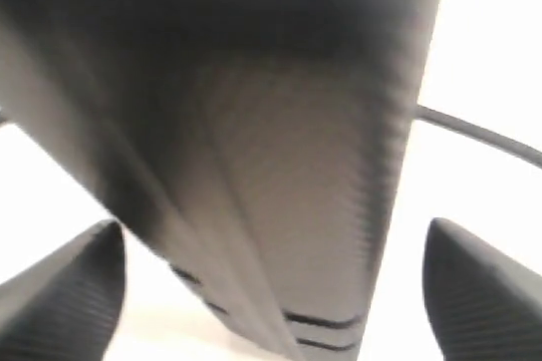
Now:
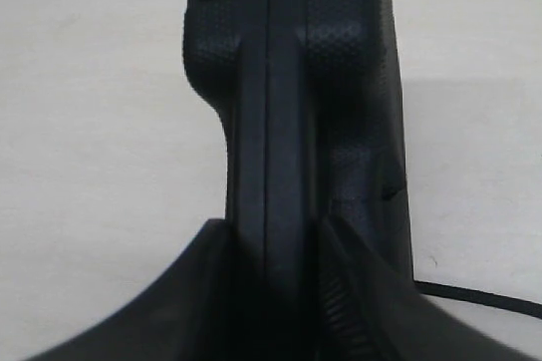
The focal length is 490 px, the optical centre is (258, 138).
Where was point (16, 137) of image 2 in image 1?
out of view
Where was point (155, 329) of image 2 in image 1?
on the gripper
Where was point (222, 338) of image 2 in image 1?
on the gripper
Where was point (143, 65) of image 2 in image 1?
out of view
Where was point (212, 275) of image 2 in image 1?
on the gripper
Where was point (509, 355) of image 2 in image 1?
on the gripper
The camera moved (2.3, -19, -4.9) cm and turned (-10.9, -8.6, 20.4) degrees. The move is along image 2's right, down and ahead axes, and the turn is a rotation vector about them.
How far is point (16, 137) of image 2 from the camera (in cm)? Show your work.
Match in image 1: out of view, so can't triangulate
Depth ≈ 41.3 cm
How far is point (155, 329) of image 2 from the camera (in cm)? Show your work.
Match in image 1: it moves with the camera, so can't triangulate
Depth ≈ 6.9 cm
